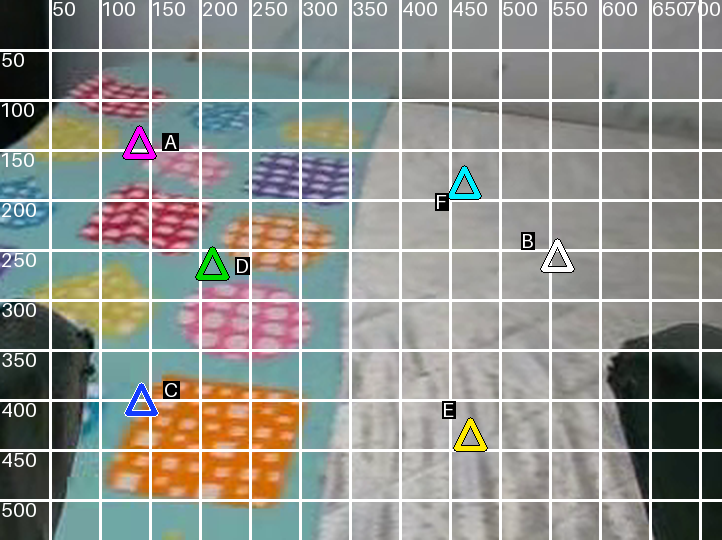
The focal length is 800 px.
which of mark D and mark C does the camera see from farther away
mark D

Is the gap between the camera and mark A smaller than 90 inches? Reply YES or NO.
YES

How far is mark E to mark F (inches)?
~21.4 inches

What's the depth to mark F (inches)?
~46.0 inches

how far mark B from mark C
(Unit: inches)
~21.7 inches

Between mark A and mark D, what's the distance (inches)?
~13.0 inches

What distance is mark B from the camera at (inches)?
~39.6 inches

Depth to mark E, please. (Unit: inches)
~27.4 inches

